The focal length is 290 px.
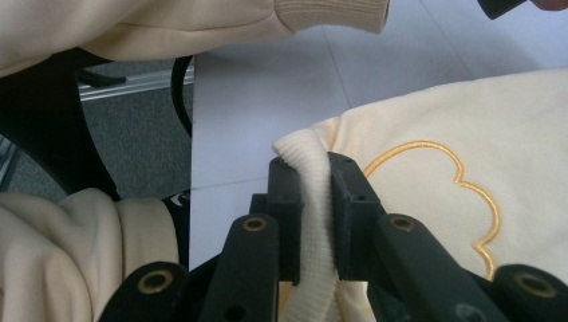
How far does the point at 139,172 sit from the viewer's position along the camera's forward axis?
2.986 feet

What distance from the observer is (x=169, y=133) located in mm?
977

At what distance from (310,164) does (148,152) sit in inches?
38.03

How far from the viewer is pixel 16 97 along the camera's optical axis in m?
0.24

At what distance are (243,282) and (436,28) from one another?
0.26m

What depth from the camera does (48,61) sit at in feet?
0.70

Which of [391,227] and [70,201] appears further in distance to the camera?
[70,201]

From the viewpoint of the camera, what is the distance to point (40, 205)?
25.8 centimetres

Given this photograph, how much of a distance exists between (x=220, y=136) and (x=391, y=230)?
0.14 m

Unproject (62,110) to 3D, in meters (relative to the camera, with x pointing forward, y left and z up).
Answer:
(0.261, 0.200, 0.045)

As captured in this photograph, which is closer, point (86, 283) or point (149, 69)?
point (86, 283)

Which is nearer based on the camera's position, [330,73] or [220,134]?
[220,134]

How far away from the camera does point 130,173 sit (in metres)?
0.91

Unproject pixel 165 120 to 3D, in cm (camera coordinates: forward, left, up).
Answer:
(100.4, 40.8, 13.9)

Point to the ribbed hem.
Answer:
(311, 227)

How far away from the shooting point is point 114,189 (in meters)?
0.37

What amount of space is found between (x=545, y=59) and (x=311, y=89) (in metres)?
0.17

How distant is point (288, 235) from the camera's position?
7.7cm
